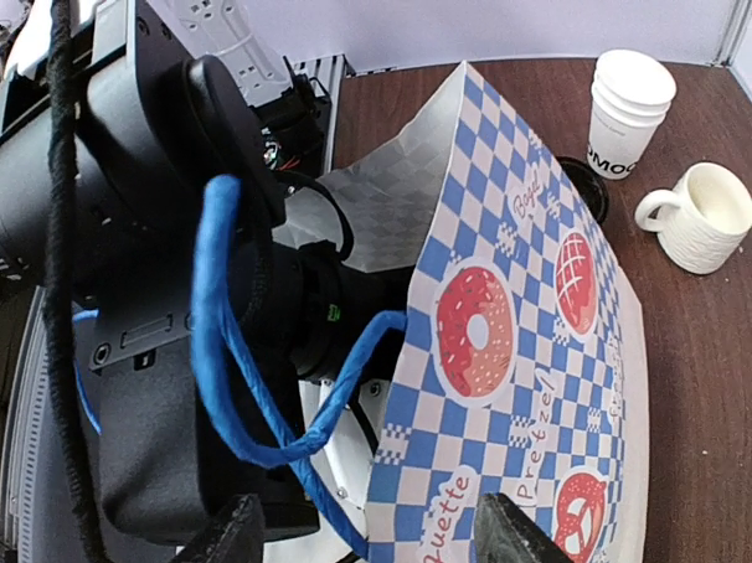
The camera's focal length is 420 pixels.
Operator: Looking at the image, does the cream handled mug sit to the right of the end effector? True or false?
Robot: true
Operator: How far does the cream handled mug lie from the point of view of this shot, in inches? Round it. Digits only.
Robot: 13
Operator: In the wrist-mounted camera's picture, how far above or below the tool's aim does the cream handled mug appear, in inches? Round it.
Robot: 1 up
